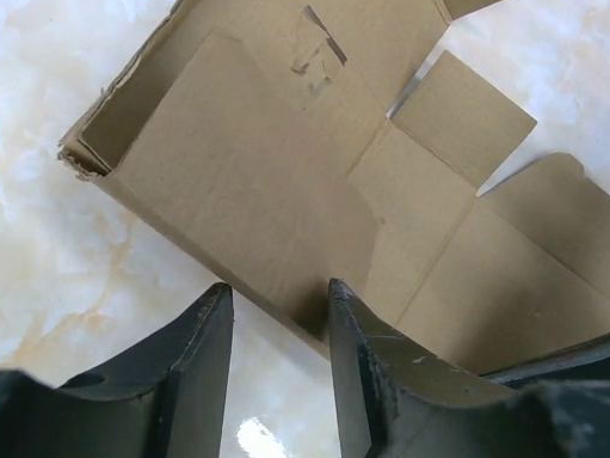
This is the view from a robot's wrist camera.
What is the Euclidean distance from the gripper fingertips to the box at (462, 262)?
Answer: 116 mm
